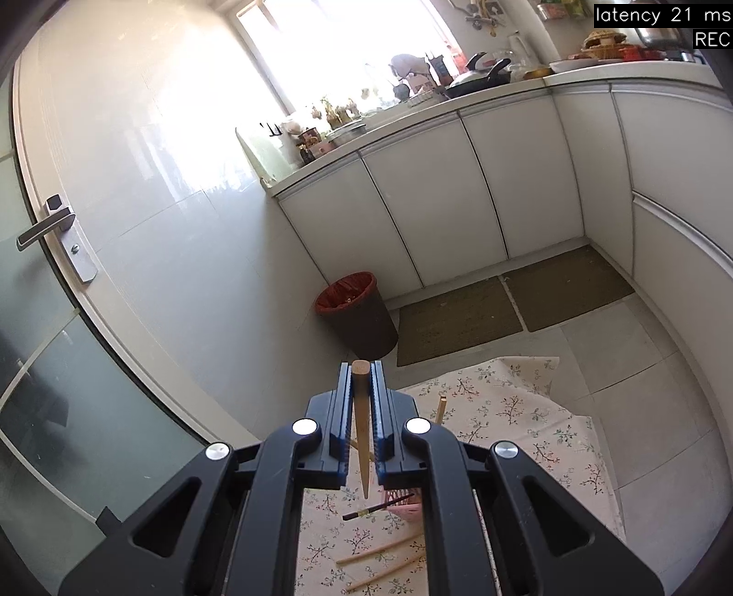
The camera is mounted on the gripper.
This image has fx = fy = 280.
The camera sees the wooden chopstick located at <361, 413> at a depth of 4.8 inches.
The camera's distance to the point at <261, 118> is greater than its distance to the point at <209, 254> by 16.7 inches.
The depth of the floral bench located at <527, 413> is 16.3 inches.
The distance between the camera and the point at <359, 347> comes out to 44.9 inches.
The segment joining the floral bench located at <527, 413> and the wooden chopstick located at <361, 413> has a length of 17.4 inches.
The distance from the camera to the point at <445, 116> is 32.0 inches.
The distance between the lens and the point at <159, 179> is 22.9 inches.
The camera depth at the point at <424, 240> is 44.0 inches.
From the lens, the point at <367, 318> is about 41.7 inches away.
